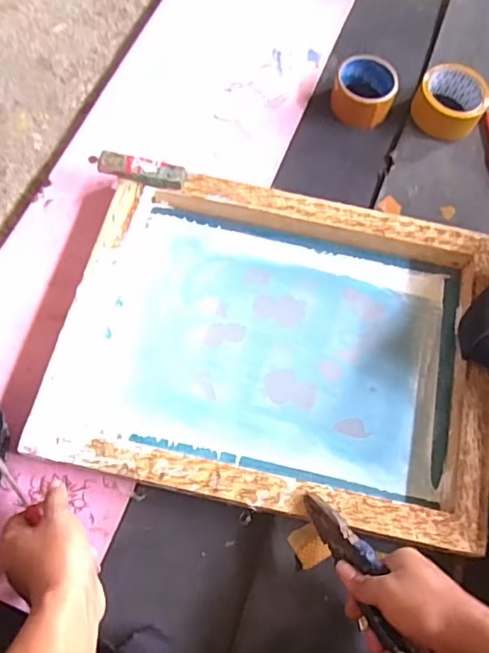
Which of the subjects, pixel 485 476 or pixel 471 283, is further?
pixel 471 283

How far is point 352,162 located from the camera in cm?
76.0

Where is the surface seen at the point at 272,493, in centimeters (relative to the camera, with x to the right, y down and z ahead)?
(2.8, 16.5, 54.9)

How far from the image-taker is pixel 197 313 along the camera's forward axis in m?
0.656

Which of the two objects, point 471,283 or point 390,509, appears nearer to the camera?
point 390,509

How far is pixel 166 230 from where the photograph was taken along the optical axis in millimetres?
692

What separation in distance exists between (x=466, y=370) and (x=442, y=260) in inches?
5.73

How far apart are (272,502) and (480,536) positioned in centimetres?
20.7

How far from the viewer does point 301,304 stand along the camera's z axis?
2.209 ft

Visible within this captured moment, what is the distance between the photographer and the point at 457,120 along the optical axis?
0.771 meters

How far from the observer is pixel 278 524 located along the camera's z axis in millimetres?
577

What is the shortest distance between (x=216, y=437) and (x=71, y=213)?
335 millimetres

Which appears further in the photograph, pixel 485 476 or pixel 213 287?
pixel 213 287

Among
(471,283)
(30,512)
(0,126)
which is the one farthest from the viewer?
(0,126)

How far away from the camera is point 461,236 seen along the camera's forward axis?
0.676 metres

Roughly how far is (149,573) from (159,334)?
0.252 meters

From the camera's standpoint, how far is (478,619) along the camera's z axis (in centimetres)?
41.4

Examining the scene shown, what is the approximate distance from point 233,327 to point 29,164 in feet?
1.180

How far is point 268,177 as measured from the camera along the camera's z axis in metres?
0.737

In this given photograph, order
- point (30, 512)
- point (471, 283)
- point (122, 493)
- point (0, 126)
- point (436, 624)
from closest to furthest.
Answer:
point (436, 624) → point (30, 512) → point (122, 493) → point (471, 283) → point (0, 126)

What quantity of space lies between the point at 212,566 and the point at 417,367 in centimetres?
31.6

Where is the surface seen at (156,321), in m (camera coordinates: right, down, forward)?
(-0.101, -0.006, 0.643)

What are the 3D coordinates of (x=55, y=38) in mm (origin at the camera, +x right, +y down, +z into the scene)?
(-278, -422, 830)
